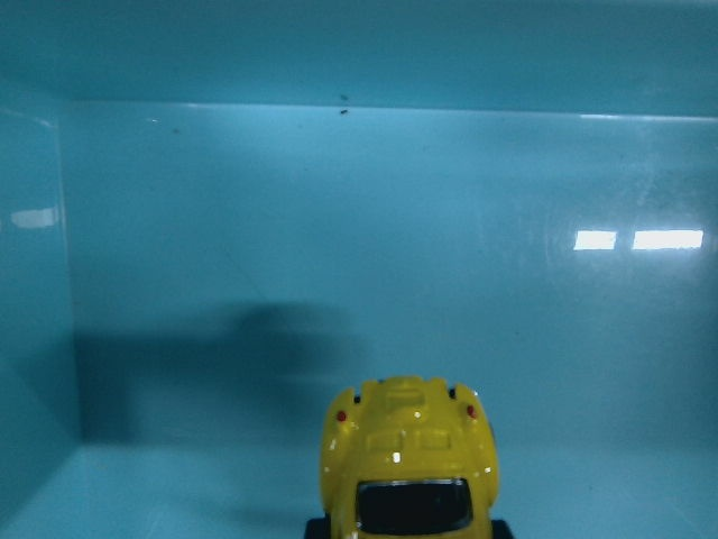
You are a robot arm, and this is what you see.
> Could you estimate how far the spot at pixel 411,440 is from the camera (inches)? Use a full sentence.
The distance between the lens and the spot at pixel 411,440 is 4.5 in.
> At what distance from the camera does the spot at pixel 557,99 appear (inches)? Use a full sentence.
The distance from the camera to the spot at pixel 557,99 is 6.6 in.
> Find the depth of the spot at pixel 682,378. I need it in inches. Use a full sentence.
Looking through the camera, the spot at pixel 682,378 is about 8.0 in away.
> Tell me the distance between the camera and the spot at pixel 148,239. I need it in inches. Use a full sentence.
Measured from the camera, the spot at pixel 148,239 is 7.4 in away.
